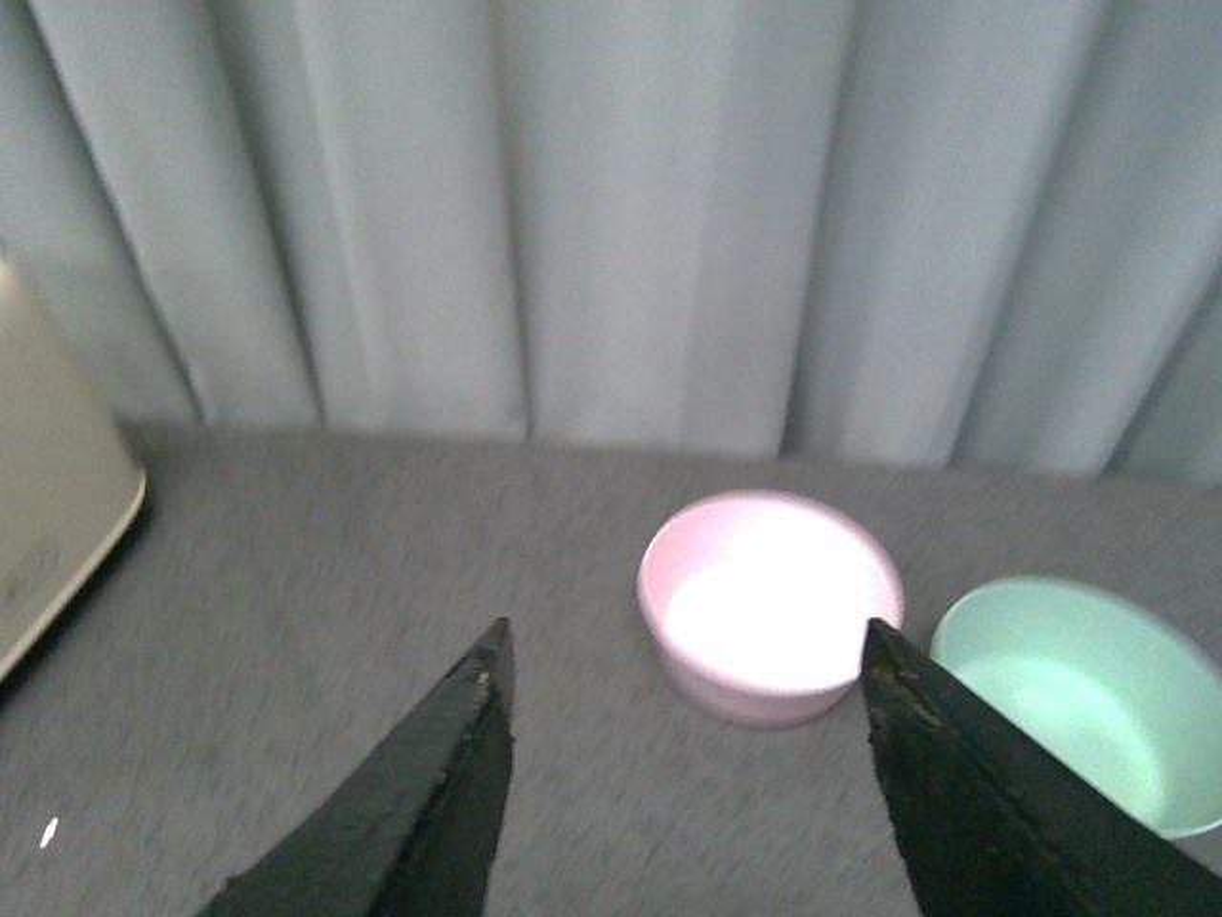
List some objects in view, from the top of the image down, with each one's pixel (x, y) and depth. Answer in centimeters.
gray curtain: [928, 232], 40.9 cm
pink bowl: [758, 606], 41.0 cm
green bowl: [1114, 692], 34.7 cm

